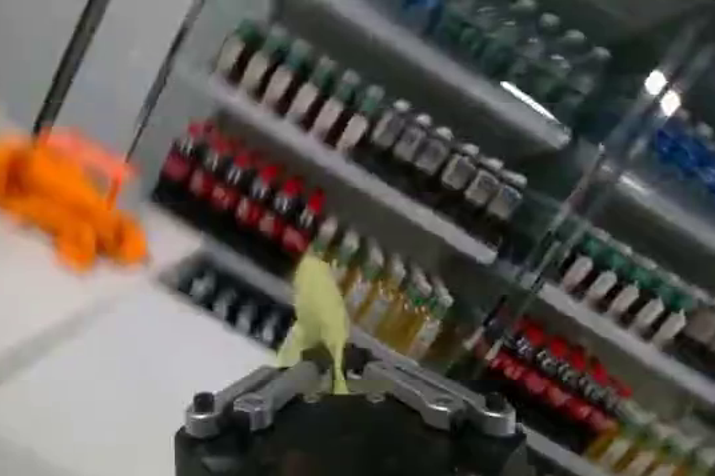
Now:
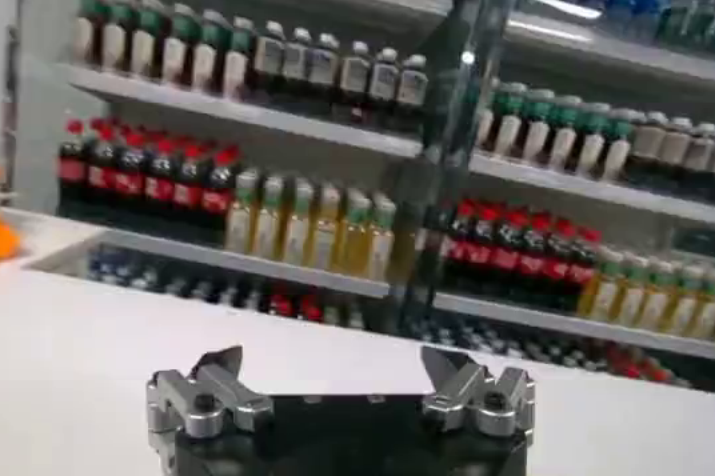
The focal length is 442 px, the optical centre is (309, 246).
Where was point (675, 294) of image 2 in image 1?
[683, 471]
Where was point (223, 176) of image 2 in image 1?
[309, 219]
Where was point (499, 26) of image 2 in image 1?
[612, 178]
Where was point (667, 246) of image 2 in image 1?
[686, 420]
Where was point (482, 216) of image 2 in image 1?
[529, 337]
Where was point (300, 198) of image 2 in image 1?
[370, 263]
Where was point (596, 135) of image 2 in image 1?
[659, 301]
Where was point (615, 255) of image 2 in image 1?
[636, 415]
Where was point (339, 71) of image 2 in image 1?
[445, 164]
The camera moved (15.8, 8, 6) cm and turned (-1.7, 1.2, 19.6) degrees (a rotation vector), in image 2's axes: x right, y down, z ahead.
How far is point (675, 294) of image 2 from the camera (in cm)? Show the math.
Match in image 1: (683, 471)
Lens distortion: small
Corrected for the turn = (683, 471) rotated by (1.7, -1.2, -19.6) degrees = (714, 319)
Disparity in x = 714 - 675 = 39 px
Pixels from centre = 714 - 309 = 405 px
Depth = (focal length * move right - pixels from centre * move ahead) / disparity = (442 * 15.8 - 405 * 6) / 39 = (6983.6 - 2430) / 39 = 4553.6 / 39 = 116.8 cm
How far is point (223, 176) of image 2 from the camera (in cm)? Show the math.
Match in image 1: (309, 219)
Lens distortion: small
Corrected for the turn = (309, 219) rotated by (1.7, -1.2, -19.6) degrees = (289, 209)
Disparity in x = 289 - 223 = 66 px
Pixels from centre = 289 - 309 = -20 px
Depth = (focal length * move right - pixels from centre * move ahead) / disparity = (442 * 15.8 - (-20) * 6) / 66 = (6983.6 - (-120)) / 66 = 7103.6 / 66 = 107.6 cm
